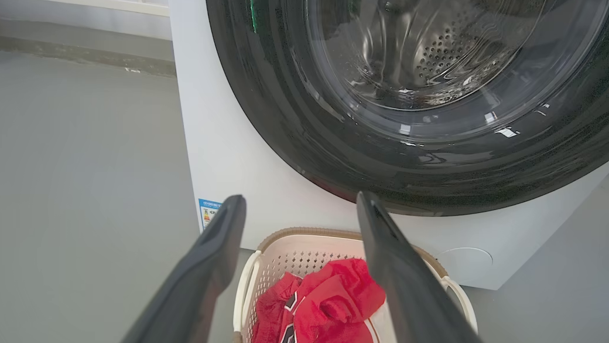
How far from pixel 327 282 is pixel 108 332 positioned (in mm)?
337

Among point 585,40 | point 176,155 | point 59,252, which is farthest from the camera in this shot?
point 176,155

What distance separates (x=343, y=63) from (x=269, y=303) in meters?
0.343

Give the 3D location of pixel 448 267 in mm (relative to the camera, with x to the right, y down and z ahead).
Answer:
(254, 169, 531)

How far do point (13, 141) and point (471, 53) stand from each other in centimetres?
105.1

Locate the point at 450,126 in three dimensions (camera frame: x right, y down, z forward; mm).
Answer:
(189, -59, 377)

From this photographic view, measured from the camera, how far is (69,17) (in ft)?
3.749

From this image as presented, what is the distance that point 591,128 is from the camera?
0.949 ft

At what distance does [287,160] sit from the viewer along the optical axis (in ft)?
1.256

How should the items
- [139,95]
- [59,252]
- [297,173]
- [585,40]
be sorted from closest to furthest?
[585,40] < [297,173] < [59,252] < [139,95]

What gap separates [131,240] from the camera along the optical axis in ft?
1.898

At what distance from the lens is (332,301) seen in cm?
39.1

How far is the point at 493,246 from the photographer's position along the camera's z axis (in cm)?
48.4

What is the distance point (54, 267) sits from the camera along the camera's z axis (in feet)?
1.696

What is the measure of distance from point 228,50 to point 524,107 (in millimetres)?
340

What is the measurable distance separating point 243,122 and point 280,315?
0.886 ft

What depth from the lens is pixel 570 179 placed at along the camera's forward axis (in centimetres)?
32.4

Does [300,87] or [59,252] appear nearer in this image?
[300,87]

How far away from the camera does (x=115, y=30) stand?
1.169 m

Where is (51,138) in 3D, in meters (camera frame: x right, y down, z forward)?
(-0.682, -0.089, 0.780)

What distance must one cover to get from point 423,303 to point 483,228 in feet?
1.534

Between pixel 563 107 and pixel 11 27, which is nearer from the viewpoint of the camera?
pixel 563 107
